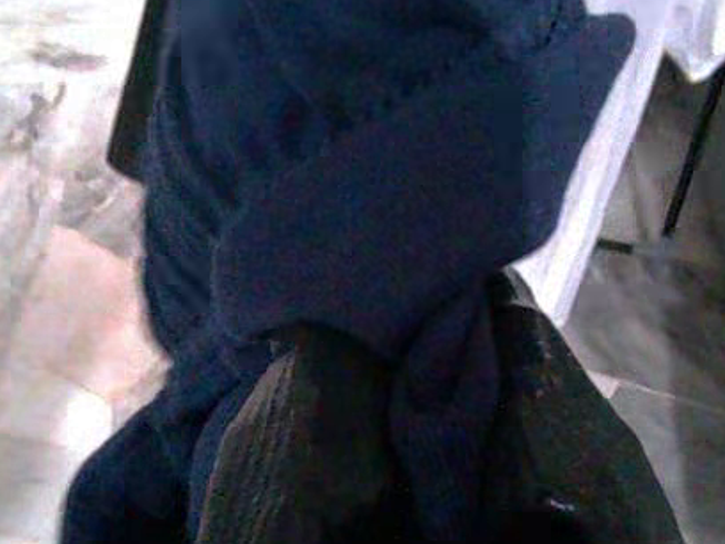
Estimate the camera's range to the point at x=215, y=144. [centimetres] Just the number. 9.6
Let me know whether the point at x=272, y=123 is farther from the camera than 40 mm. yes
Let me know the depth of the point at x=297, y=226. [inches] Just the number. 3.0
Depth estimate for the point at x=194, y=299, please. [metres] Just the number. 0.117
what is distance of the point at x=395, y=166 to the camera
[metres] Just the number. 0.073
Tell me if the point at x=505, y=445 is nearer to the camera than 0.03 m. no
